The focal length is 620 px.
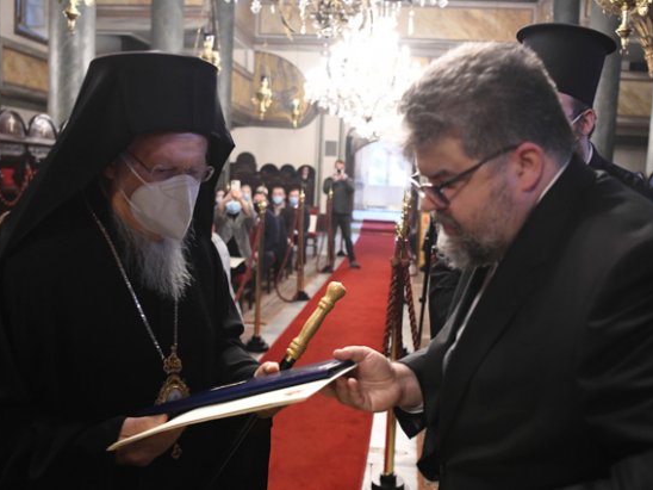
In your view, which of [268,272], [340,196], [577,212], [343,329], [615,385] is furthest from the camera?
[340,196]

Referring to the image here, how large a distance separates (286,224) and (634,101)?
1058 cm

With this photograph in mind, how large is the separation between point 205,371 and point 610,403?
1422mm

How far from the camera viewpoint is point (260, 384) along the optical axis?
149 centimetres

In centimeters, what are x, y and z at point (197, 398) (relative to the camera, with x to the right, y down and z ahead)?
(-32, 38, 156)

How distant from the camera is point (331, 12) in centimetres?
768

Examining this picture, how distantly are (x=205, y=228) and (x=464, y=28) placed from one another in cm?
1872

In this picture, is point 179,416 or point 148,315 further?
point 148,315

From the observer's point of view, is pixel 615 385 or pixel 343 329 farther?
pixel 343 329

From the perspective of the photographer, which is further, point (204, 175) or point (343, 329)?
point (343, 329)

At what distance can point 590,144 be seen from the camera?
2.65 m

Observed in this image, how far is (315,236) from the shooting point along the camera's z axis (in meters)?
14.4

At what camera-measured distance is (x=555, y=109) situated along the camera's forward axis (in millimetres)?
1247

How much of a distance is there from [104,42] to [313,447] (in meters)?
18.7

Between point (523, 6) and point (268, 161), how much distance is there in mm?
9542

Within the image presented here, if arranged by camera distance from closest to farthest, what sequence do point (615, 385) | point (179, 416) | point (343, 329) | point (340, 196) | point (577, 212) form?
point (615, 385) → point (577, 212) → point (179, 416) → point (343, 329) → point (340, 196)

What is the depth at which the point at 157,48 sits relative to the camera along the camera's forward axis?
413 inches

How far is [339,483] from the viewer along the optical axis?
12.7 feet

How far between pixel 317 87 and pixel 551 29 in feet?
29.7

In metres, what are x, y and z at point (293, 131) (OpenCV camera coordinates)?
(-1.11, -3.85, 21.26)

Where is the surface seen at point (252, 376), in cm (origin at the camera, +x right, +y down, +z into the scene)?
(-26, 45, 216)

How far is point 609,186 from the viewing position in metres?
1.27

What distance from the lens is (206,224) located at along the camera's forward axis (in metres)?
2.32
